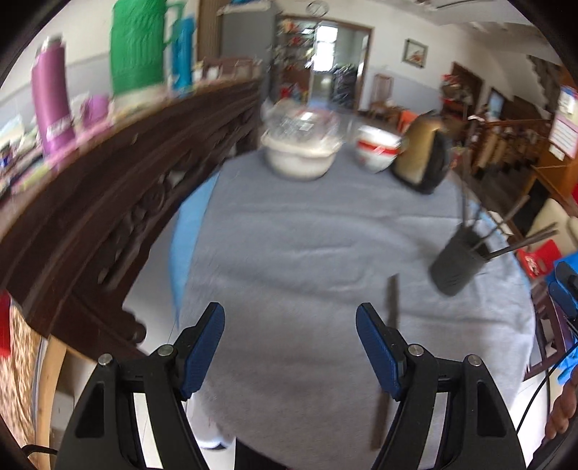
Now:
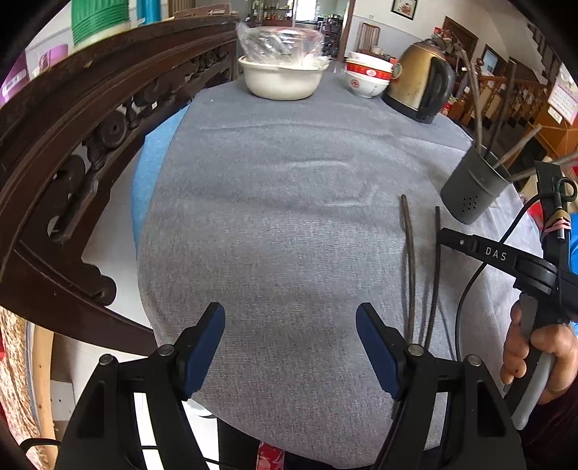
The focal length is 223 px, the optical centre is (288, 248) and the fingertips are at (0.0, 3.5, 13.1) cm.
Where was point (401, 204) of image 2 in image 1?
[391, 285]
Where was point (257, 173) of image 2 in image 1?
[276, 258]
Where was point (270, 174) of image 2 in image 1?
[286, 260]
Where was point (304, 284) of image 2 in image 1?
[306, 350]
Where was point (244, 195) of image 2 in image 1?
[265, 277]
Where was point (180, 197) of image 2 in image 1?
[213, 273]
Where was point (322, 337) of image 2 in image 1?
[318, 388]
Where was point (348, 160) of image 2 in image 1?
[350, 246]
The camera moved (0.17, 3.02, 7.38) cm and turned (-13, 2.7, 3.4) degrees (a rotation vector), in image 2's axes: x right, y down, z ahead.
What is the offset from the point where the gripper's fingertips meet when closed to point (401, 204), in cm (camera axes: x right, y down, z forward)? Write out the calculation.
In image 1: (391, 285)
Lens distortion: too large to triangulate
Depth ≈ 24.9 cm
Right of the camera ≈ 14.2 cm
Down from the camera ≈ -5.5 cm
Offset = (right, down, depth) - fingertips = (14.2, -5.5, 24.9) - (0.0, 3.5, 13.1) = (14.2, -9.0, 11.8) cm
Between the fingers? no
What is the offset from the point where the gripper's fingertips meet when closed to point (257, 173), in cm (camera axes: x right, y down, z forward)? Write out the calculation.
In image 1: (276, 258)
Lens distortion: too large to triangulate
Depth ≈ 25.0 cm
Right of the camera ≈ -3.6 cm
Down from the camera ≈ -8.8 cm
Offset = (right, down, depth) - fingertips = (-3.6, -8.8, 25.0) - (0.0, 3.5, 13.1) = (-3.6, -12.3, 11.9) cm
Between the fingers? no
